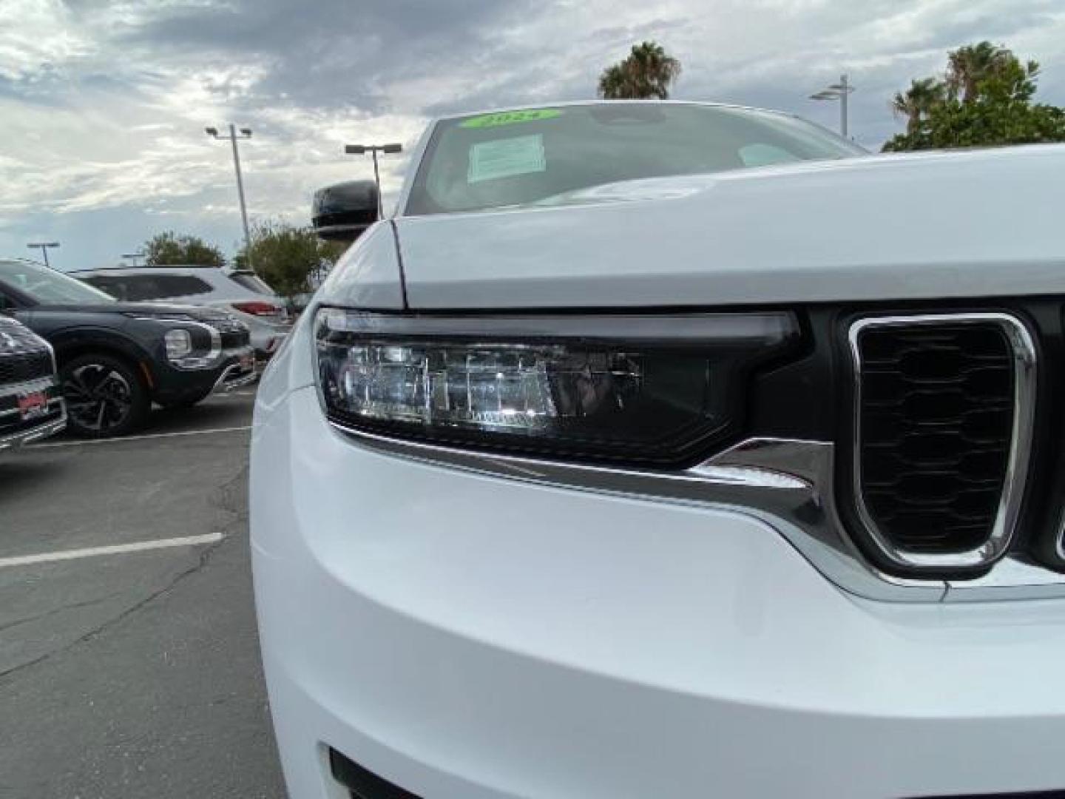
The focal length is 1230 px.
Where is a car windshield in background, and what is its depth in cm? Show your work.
Location: (600, 150)
Edges: (418, 169), (859, 147)
Apparent size = √((859 − 418)² + (169 − 147)²) = 442 px
Physical size ≈ 137.3 cm
Depth = focal length × physical size / apparent size = 1230 × 137.3 / 442 = 382.1 cm
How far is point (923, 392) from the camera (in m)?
1.912
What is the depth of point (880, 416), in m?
1.919
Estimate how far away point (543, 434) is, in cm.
203.3
